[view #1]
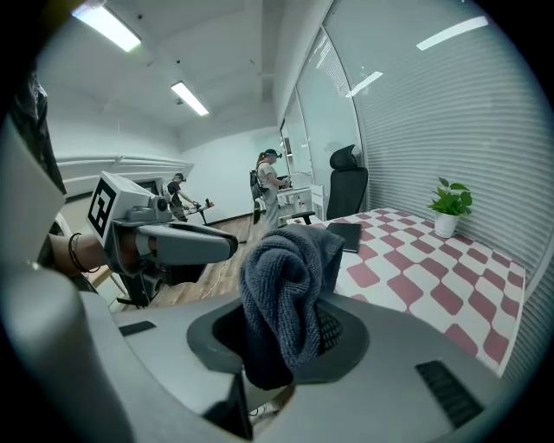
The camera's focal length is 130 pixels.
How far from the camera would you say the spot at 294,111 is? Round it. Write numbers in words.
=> Six feet
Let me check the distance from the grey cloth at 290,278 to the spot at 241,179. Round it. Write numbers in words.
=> Thirteen feet
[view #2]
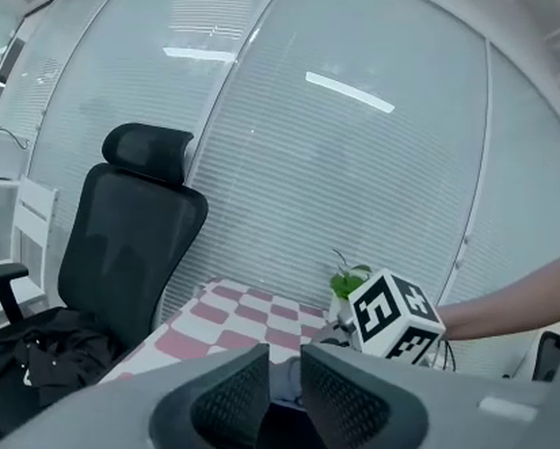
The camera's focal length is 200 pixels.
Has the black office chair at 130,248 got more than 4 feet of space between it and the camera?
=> No
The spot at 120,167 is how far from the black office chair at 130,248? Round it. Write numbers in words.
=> One foot
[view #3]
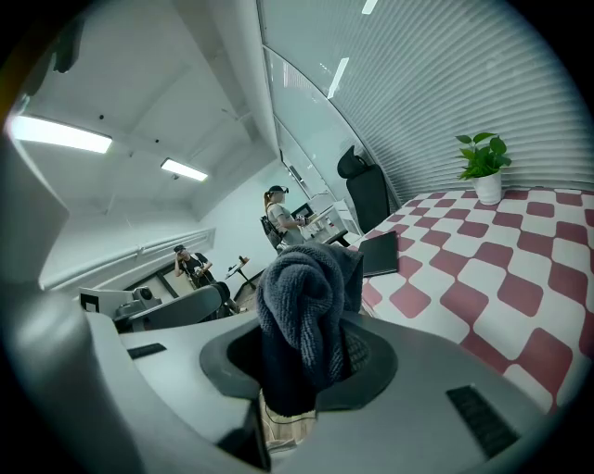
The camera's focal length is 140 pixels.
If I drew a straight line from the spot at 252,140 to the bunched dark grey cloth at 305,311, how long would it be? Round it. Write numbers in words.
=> Fourteen feet
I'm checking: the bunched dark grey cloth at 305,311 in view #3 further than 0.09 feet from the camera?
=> Yes
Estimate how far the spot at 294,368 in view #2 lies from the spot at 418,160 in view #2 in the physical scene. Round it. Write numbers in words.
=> Three feet
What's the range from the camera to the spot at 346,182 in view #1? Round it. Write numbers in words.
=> Three feet
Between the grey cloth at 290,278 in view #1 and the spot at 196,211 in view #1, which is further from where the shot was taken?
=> The spot at 196,211 in view #1
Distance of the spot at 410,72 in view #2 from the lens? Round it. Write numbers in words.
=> Two feet
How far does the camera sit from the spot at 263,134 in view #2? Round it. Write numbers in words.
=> Two feet
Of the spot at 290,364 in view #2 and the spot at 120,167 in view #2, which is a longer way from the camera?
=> The spot at 120,167 in view #2
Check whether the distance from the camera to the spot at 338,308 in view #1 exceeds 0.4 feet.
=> No
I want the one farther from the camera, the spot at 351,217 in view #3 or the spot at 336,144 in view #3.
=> The spot at 351,217 in view #3
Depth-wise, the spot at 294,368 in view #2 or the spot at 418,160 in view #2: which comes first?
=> The spot at 294,368 in view #2
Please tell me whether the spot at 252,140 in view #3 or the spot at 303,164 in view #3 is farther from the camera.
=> The spot at 252,140 in view #3
